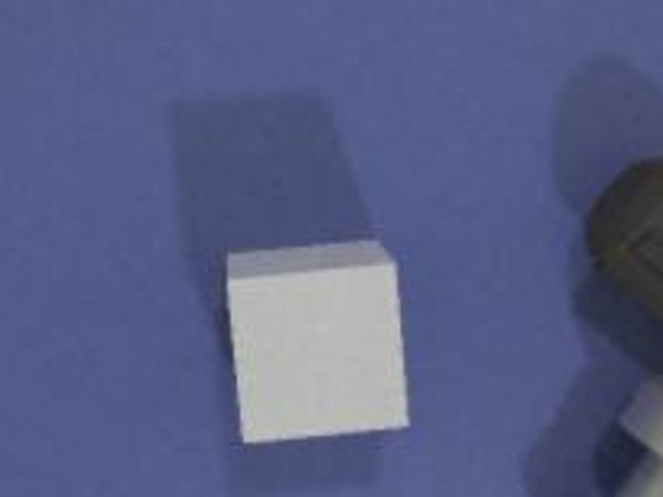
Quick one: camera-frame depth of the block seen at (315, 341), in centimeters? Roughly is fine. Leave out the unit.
20
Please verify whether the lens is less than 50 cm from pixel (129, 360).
yes
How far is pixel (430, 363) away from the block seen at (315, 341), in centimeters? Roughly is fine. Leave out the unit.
4
